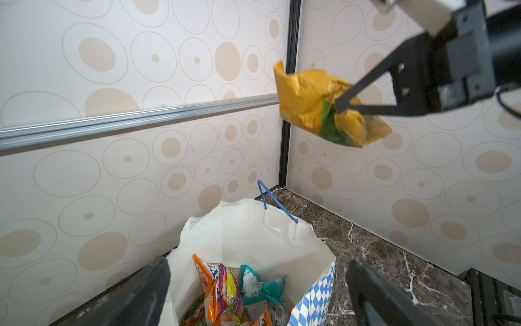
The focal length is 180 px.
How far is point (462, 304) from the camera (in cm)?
47.5
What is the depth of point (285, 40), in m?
0.752
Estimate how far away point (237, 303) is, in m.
0.401
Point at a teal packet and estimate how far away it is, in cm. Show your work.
Location: (257, 291)
Opposite edges: (240, 284), (285, 287)
Size in pixels = √((285 - 240)² + (287 - 284)²) = 45 px
Real size ≈ 11.0 cm
Distance from the camera = focal length × real size / size in pixels = 180 × 11.0 / 45 = 44.0 cm
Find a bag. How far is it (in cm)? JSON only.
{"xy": [250, 233], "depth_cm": 44.2}
